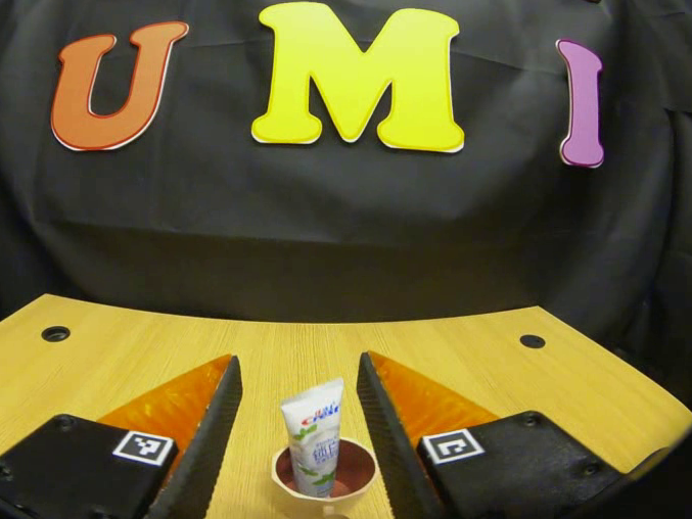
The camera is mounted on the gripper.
Operator: Depth estimate for the spot at pixel (146,324), please. In mm, please.
Robot: 444 mm
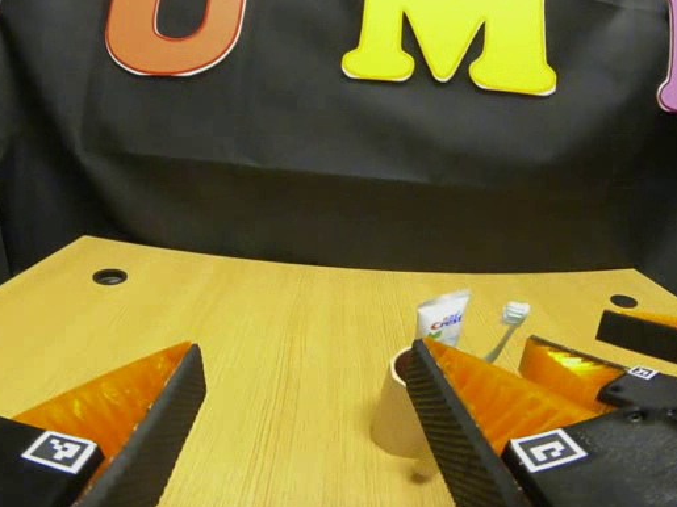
Operator: Depth estimate for the table located at (266,326), please. In mm, please.
Robot: 483 mm
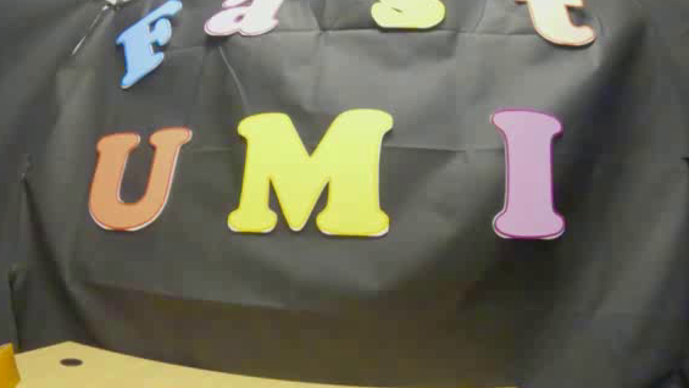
Operator: Depth estimate for the spot at pixel (566,50), please. In mm, please.
Robot: 834 mm
